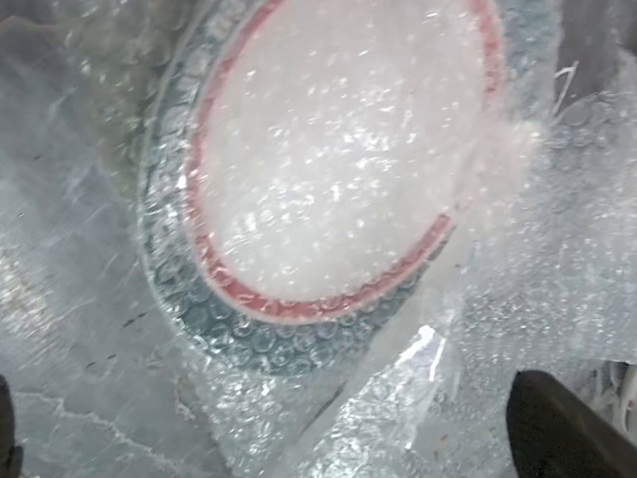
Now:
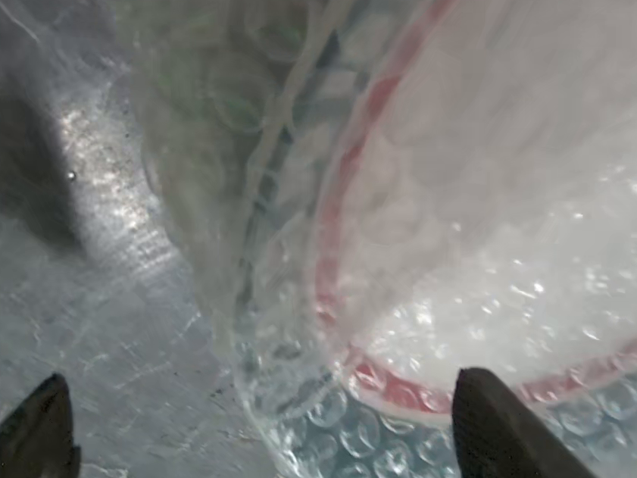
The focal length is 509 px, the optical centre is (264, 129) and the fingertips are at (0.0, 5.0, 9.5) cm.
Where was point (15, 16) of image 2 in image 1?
[12, 62]
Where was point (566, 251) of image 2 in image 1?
[320, 173]
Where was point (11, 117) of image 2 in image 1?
[5, 120]
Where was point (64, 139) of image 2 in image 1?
[34, 133]
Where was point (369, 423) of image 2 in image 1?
[231, 320]
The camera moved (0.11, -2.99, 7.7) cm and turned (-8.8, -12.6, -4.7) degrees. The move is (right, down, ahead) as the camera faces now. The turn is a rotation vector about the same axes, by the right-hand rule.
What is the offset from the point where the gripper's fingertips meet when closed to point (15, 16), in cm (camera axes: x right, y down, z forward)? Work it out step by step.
In image 1: (12, 62)
Lens distortion: small
Corrected for the turn = (12, 62) rotated by (8.8, 12.6, 4.7) degrees = (143, -27)
Disparity in x = 143 - 15 = 128 px
Pixels from centre = 143 - 264 = -121 px
Depth = (focal length · move right - pixels from centre · move ahead) / disparity = (509 · 0.11 - (-121) · 7.7) / 128 = (55.99 - (-931.7)) / 128 = 987.69 / 128 = 7.7 cm
Right of the camera = (x - centre x) · depth / focal length = (15 - 264) · 7.7 / 509 = -3.8 cm
Down from the camera = (y - centre y) · depth / focal length = (16 - 129) · 7.7 / 509 = -1.7 cm
Offset = (right, down, depth) - fingertips = (-3.8, -1.7, 7.7) - (0.0, 5.0, 9.5) = (-3.8, -6.7, -1.8) cm
Between the fingers? no
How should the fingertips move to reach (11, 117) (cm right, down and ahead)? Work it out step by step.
In image 1: (5, 120)
Lens distortion: small
Corrected for the turn = (5, 120) rotated by (8.8, 12.6, 4.7) degrees = (135, 29)
Disparity in x = 135 - 11 = 124 px
Pixels from centre = 135 - 264 = -129 px
Depth = (focal length · move right - pixels from centre · move ahead) / disparity = (509 · 0.11 - (-129) · 7.7) / 124 = (55.99 - (-993.3)) / 124 = 1049.29 / 124 = 8.5 cm
Right of the camera = (x - centre x) · depth / focal length = (11 - 264) · 8.5 / 509 = -4.2 cm
Down from the camera = (y - centre y) · depth / focal length = (117 - 129) · 8.5 / 509 = -0.2 cm
Offset = (right, down, depth) - fingertips = (-4.2, -0.2, 8.5) - (0.0, 5.0, 9.5) = (-4.2, -5.2, -1.0) cm
Between the fingers? no
